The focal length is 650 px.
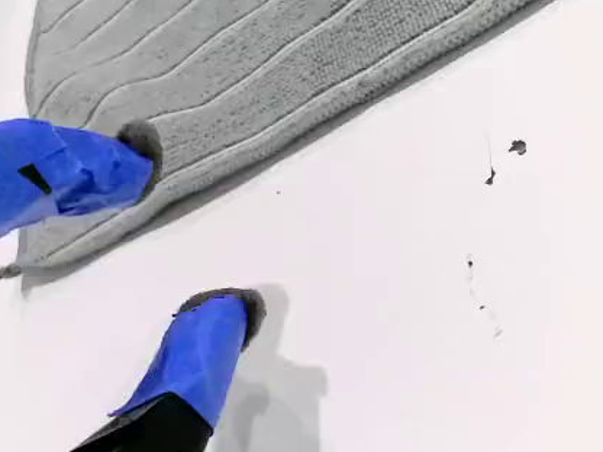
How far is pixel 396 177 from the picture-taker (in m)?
0.141

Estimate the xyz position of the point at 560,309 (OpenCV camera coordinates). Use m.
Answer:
(0.044, 0.014, 0.113)

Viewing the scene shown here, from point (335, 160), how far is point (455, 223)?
0.035m

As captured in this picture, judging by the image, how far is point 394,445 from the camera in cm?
12.0

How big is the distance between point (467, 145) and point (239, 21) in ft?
0.265

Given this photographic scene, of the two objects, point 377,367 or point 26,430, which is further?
point 26,430

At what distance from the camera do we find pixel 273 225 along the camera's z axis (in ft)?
0.508

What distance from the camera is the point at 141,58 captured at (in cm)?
20.3

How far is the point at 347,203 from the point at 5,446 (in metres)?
0.117

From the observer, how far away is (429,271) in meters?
0.129

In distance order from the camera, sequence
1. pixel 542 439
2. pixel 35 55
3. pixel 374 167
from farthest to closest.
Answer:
pixel 35 55
pixel 374 167
pixel 542 439

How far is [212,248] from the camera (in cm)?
16.3

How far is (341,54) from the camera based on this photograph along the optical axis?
158 mm

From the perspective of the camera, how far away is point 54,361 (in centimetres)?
18.0

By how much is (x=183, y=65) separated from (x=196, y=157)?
0.034 meters

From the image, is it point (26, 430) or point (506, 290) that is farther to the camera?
point (26, 430)

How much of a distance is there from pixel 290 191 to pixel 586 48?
0.069m

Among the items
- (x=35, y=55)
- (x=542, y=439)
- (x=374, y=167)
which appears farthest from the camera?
(x=35, y=55)

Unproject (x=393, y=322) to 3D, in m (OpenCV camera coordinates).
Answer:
(0.018, 0.019, 0.129)

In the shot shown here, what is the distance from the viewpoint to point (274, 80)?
0.550 feet

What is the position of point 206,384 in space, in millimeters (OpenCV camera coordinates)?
(-16, 26, 107)

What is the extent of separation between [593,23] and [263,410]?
10.2cm

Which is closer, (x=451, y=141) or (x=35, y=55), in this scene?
(x=451, y=141)
